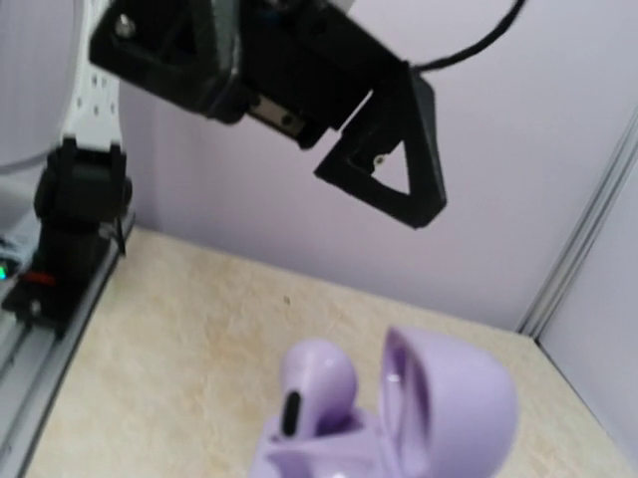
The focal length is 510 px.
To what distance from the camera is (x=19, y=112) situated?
0.66 m

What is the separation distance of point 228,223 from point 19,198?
0.31 metres

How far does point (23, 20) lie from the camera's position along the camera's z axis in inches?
23.86

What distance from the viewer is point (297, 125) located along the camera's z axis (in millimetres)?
243

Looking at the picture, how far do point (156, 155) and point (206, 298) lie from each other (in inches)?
9.47

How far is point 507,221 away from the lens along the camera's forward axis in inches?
33.01

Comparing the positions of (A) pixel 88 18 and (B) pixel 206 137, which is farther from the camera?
(B) pixel 206 137

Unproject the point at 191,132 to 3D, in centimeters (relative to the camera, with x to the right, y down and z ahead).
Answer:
(-17.4, -15.2, 70.7)

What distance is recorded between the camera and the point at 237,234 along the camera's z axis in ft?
2.56

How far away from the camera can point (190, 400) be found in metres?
0.44

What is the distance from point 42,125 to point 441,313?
2.372ft

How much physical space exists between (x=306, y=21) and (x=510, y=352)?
0.73 metres

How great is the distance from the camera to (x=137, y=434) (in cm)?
38.1

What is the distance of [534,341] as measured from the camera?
921 millimetres

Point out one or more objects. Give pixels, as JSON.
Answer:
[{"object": "case", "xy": [439, 408]}]

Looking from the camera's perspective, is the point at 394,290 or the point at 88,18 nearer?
the point at 88,18

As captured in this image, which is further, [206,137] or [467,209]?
[467,209]

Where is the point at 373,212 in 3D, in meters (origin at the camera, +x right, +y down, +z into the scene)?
(0.093, -0.042, 0.798)
